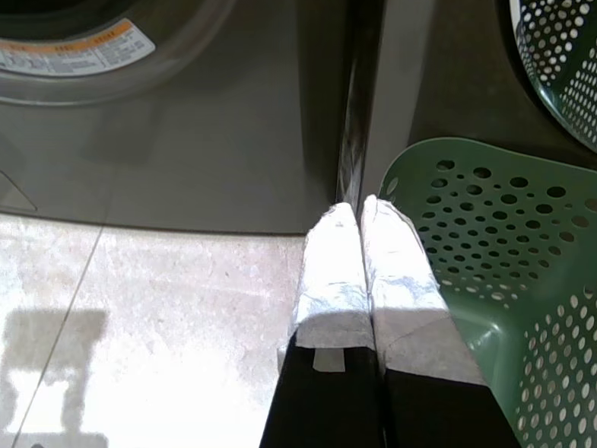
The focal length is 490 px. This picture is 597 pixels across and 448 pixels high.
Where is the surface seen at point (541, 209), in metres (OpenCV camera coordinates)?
(0.272, -0.016, 0.533)

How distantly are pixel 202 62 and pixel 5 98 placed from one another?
0.247 meters

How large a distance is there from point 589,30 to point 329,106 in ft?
0.876

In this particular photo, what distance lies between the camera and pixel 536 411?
571mm

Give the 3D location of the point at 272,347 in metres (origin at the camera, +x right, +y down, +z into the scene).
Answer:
(-0.036, 0.179, 0.706)

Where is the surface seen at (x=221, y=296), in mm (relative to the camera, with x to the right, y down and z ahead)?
(-115, 110, 749)

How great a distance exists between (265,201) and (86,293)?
316 mm

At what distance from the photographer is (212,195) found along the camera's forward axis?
2.295 feet

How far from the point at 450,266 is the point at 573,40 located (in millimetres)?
361

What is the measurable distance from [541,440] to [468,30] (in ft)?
1.480

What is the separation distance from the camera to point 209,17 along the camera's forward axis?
18.18 inches

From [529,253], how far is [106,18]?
1.786 feet

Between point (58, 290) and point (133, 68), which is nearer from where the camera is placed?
point (133, 68)

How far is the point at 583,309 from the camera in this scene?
0.542 m

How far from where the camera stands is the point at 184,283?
763 mm

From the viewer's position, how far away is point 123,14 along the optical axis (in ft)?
1.623

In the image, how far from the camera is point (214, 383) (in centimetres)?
68.3

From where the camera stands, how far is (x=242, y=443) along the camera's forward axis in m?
0.642

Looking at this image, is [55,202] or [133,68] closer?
[133,68]

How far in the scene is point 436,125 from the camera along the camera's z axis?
49.9cm
